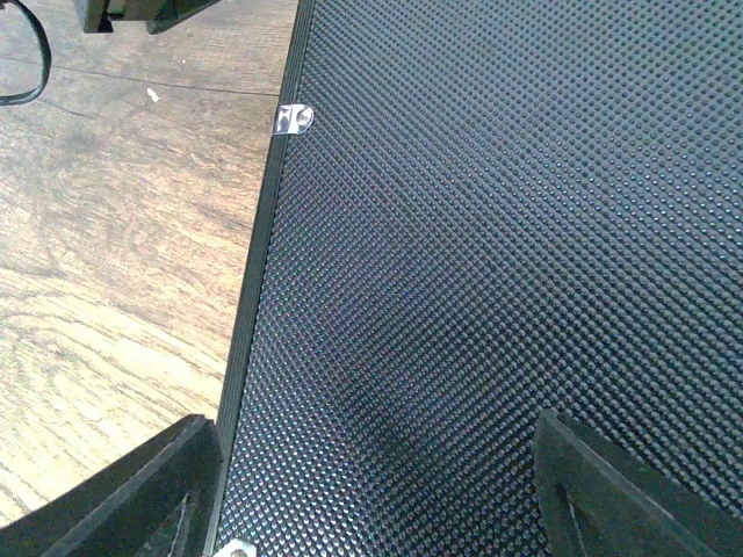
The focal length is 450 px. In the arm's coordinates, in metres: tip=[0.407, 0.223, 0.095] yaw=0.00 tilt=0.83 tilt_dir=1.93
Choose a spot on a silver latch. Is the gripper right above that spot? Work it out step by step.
Silver latch: pixel (295, 118)
Spot straight below the gripper: (401, 440)
Gap right in the picture: about -0.034 m
Gap up in the picture: about 0.101 m
Picture right, in the arm's axes = (cos(yaw), sin(yaw)) = (cos(0.00), sin(0.00)) = (1.000, 0.000)
Picture up, in the arm's axes = (-sin(yaw), cos(yaw)) = (0.000, 1.000)
Move = gap right * picture right + gap up * picture up = -0.034 * (1.000, 0.000) + 0.101 * (0.000, 1.000) = (-0.034, 0.101) m
Goal = tip + move = (0.407, 0.223) + (-0.034, 0.101) = (0.373, 0.324) m
Distance to move = sqrt((-0.034)^2 + 0.101^2) = 0.107 m
Lined up (within 0.02 m)? 0.107 >= 0.02, so no
